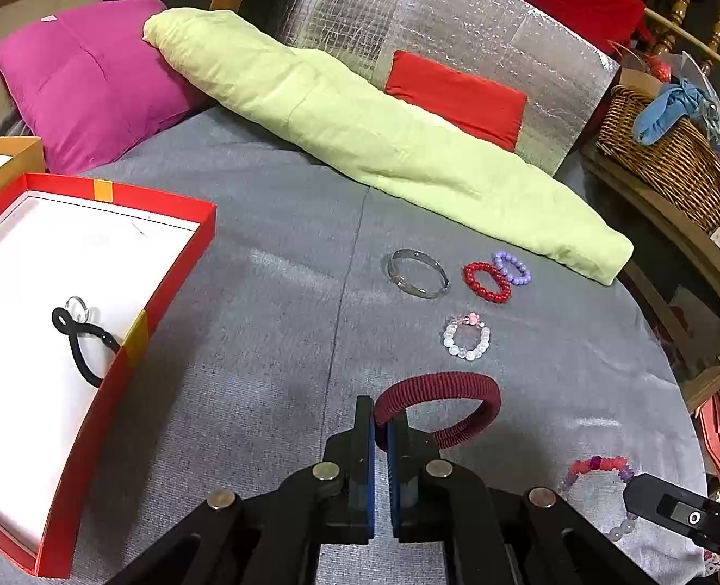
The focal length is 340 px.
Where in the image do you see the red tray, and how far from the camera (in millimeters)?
[167, 293], 182 millimeters

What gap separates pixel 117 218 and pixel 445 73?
2.909 ft

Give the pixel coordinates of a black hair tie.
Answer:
(81, 339)

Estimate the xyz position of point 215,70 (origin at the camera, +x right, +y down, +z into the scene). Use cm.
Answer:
(-18.6, -28.7, 32.8)

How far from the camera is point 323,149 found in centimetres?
40.3

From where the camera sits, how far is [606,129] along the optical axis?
0.665 m

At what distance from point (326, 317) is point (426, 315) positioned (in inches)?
3.42

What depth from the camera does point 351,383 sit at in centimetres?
20.1

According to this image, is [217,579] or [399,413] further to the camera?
[399,413]

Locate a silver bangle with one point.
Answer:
[416, 273]

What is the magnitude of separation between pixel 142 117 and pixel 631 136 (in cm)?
99.9

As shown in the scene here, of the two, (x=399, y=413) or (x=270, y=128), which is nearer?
(x=399, y=413)

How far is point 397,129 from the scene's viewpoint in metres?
0.403

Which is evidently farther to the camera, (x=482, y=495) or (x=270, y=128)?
(x=270, y=128)

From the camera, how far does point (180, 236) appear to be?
235 mm

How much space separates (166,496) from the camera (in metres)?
0.116

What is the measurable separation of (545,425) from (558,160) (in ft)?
3.235

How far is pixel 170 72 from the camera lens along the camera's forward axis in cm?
33.8

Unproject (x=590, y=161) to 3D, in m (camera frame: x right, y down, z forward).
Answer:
(0.733, -0.442, 0.827)

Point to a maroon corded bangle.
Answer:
[441, 399]

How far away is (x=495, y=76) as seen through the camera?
30.51 inches
